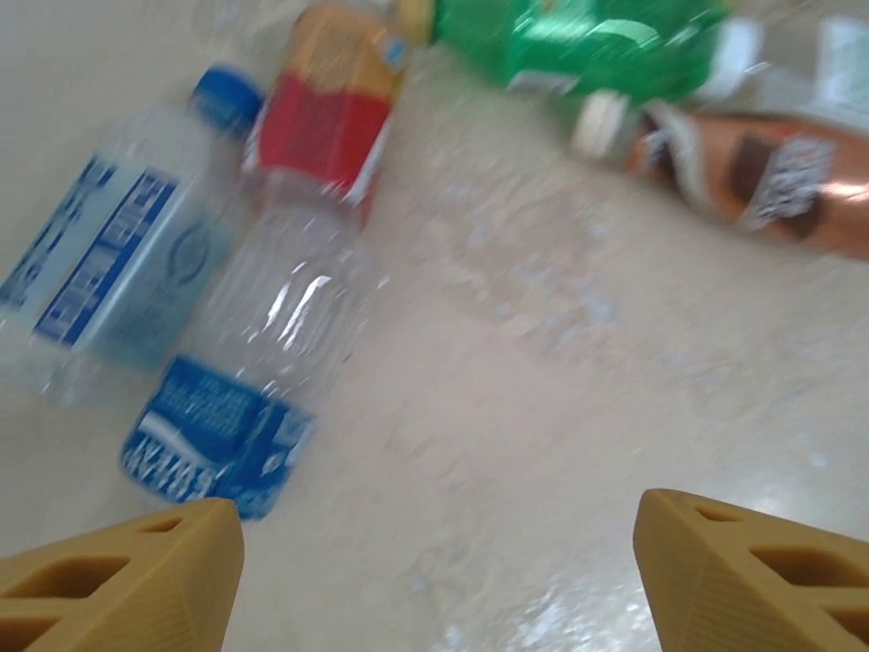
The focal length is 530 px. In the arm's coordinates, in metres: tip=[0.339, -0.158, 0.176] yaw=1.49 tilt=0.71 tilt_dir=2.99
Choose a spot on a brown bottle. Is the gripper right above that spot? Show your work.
Brown bottle: at (767, 170)
Where the gripper would land: (410, 480)
Error right in the picture ≈ 0.160 m
Error up in the picture ≈ 0.137 m
Picture right, in the arm's axes = (cos(yaw), sin(yaw)) = (cos(1.49), sin(1.49)) = (0.081, 0.997)
Picture up, in the arm's axes = (-sin(yaw), cos(yaw)) = (-0.997, 0.081)
Move = error right × picture right + error up × picture up = 0.160 × (0.081, 0.997) + 0.137 × (-0.997, 0.081) = (-0.124, 0.171) m
New position = tip + move = (0.339, -0.158) + (-0.124, 0.171) = (0.215, 0.013) m
Length of the move = √((-0.124)² + 0.171²) = 0.211 m
Lined up (within 0.02 m)? 0.211 ≥ 0.02, so no
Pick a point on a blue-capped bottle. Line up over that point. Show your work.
Blue-capped bottle: at (114, 251)
Where the gripper would land: (410, 480)
Error right in the picture ≈ -0.117 m
Error up in the picture ≈ 0.086 m
Picture right, in the arm's axes = (cos(yaw), sin(yaw)) = (cos(1.49), sin(1.49)) = (0.081, 0.997)
Picture up, in the arm's axes = (-sin(yaw), cos(yaw)) = (-0.997, 0.081)
Move = error right × picture right + error up × picture up = -0.117 × (0.081, 0.997) + 0.086 × (-0.997, 0.081) = (-0.095, -0.110) m
New position = tip + move = (0.339, -0.158) + (-0.095, -0.110) = (0.244, -0.268) m
Length of the move = √((-0.095)² + (-0.110)²) = 0.145 m
Already lined up (within 0.02 m)? 0.145 ≥ 0.02, so no
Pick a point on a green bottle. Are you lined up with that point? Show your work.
Green bottle: at (584, 34)
Where the gripper would land: (410, 480)
Error right in the picture ≈ 0.077 m
Error up in the picture ≈ 0.203 m
Picture right, in the arm's axes = (cos(yaw), sin(yaw)) = (cos(1.49), sin(1.49)) = (0.081, 0.997)
Picture up, in the arm's axes = (-sin(yaw), cos(yaw)) = (-0.997, 0.081)
Move = error right × picture right + error up × picture up = 0.077 × (0.081, 0.997) + 0.203 × (-0.997, 0.081) = (-0.196, 0.093) m
New position = tip + move = (0.339, -0.158) + (-0.196, 0.093) = (0.143, -0.065) m
Length of the move = √((-0.196)² + 0.093²) = 0.217 m
Lined up (within 0.02 m)? 0.217 ≥ 0.02, so no
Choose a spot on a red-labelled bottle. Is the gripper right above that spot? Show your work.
Red-labelled bottle: at (331, 116)
Where the gripper would land: (410, 480)
Error right in the picture ≈ -0.037 m
Error up in the picture ≈ 0.148 m
Picture right, in the arm's axes = (cos(yaw), sin(yaw)) = (cos(1.49), sin(1.49)) = (0.081, 0.997)
Picture up, in the arm's axes = (-sin(yaw), cos(yaw)) = (-0.997, 0.081)
Move = error right × picture right + error up × picture up = -0.037 × (0.081, 0.997) + 0.148 × (-0.997, 0.081) = (-0.151, -0.025) m
New position = tip + move = (0.339, -0.158) + (-0.151, -0.025) = (0.188, -0.183) m
Length of the move = √((-0.151)² + (-0.025)²) = 0.153 m
Lined up (within 0.02 m)? 0.153 ≥ 0.02, so no
